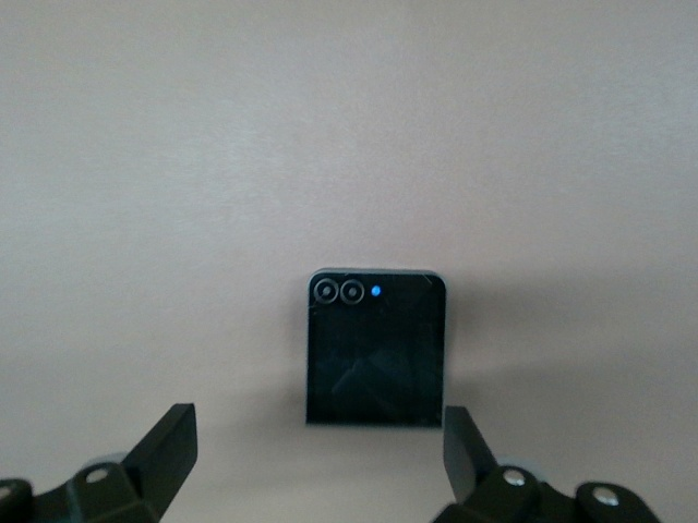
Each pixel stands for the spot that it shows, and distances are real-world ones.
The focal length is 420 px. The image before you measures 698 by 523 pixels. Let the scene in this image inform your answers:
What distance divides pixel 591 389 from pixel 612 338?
30 millimetres

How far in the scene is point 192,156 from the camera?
22.9 cm

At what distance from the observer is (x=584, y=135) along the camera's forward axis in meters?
0.221

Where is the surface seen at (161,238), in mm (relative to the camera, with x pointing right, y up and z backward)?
(-105, 14, -232)

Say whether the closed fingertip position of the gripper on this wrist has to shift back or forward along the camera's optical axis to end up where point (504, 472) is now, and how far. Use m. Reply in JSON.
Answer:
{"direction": "back", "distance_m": 0.057}

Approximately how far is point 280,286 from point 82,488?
0.140 m

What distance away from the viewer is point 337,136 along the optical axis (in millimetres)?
226

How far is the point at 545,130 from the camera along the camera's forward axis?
22.1 cm

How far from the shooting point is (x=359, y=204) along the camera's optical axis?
0.227m

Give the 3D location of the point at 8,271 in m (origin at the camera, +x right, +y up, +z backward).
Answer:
(-0.194, -0.005, -0.236)

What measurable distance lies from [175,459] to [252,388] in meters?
0.103

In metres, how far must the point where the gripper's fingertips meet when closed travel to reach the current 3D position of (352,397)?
0.063

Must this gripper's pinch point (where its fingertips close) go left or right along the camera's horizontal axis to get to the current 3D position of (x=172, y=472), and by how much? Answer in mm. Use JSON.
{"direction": "left", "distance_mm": 45}

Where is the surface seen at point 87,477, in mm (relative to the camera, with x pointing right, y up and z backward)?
(-65, -53, -103)

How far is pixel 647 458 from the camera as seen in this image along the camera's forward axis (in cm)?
22.9

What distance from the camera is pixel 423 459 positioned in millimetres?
233

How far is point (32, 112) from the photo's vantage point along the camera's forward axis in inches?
9.08

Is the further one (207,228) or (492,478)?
(207,228)

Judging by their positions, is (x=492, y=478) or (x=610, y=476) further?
(x=610, y=476)

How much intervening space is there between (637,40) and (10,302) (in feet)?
1.213

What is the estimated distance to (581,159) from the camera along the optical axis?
0.727 ft

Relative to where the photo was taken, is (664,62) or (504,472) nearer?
(504,472)

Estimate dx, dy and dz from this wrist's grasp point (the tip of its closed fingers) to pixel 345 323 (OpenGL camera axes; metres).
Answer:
(0.007, 0.028, -0.058)

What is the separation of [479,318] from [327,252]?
9.0 centimetres

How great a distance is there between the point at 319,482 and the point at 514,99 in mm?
234
